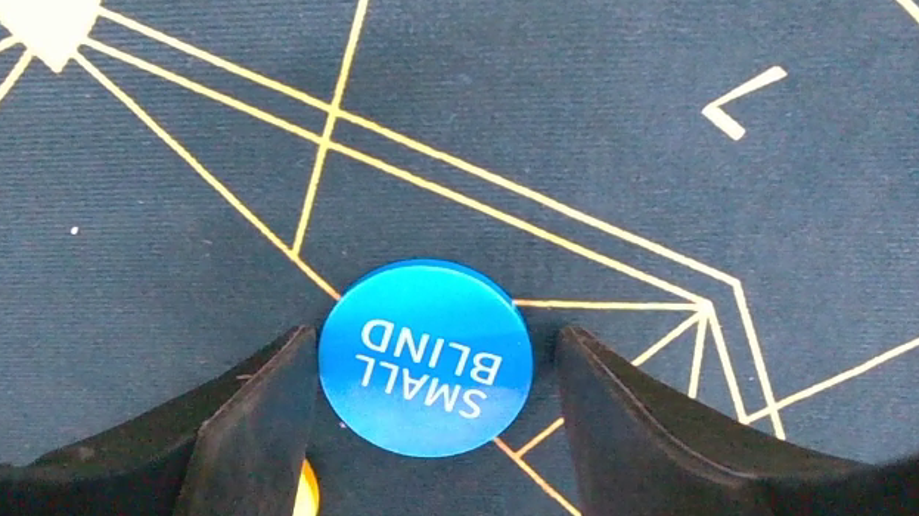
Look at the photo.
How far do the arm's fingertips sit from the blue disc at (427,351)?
0.3 inches.
